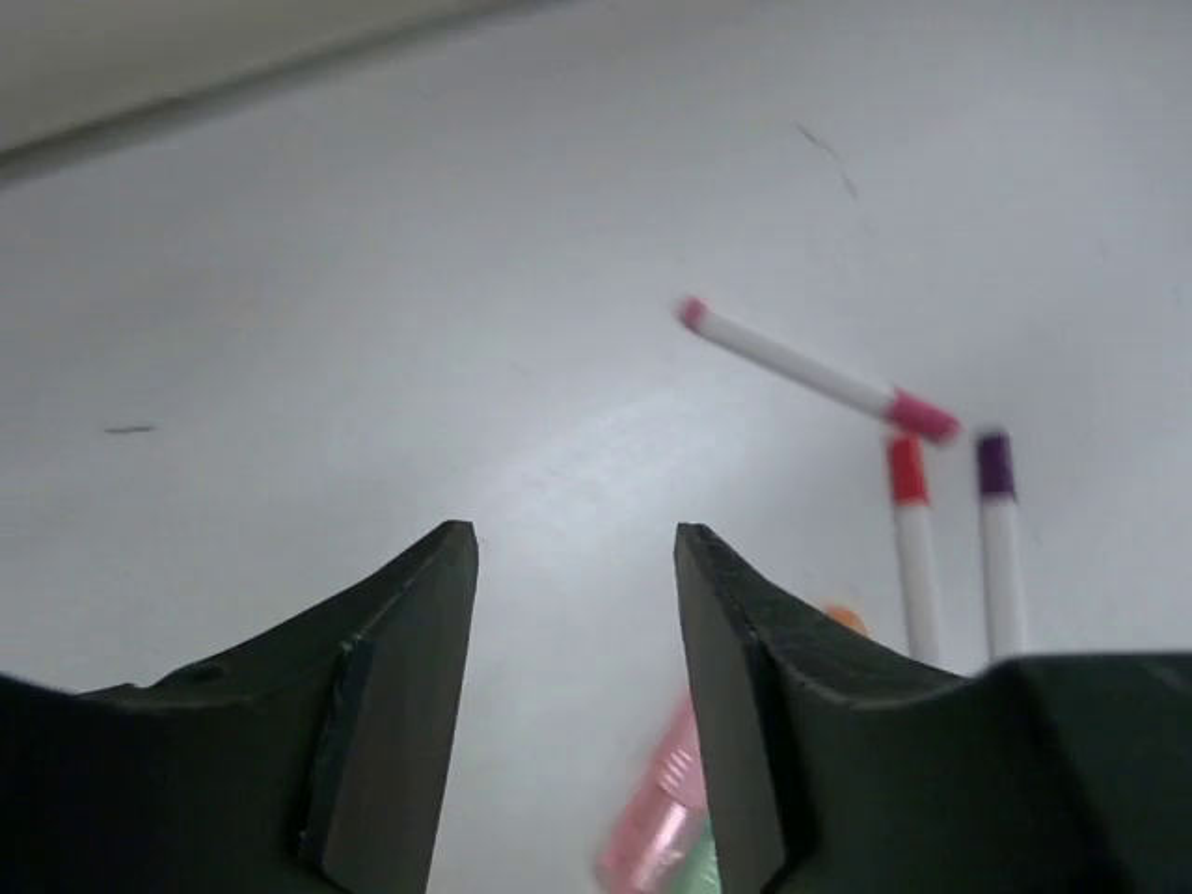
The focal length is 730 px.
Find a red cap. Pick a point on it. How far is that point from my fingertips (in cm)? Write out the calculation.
Where the fingertips would meet: pixel (572, 537), depth ≈ 14.9 cm
Red cap: pixel (904, 451), depth ≈ 29.2 cm
Forward = object depth - fingertip depth = 29.2 - 14.9 = 14.3 cm
Right of the fingertips ≈ 12.8 cm
Down from the fingertips ≈ -1.9 cm
Straight-line distance = √(forward² + right² + down²) = √(14.3² + 12.8² + (-1.9)²) = 19.3 cm
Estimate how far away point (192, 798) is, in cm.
5.3
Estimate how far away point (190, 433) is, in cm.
26.7
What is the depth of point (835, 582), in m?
0.277
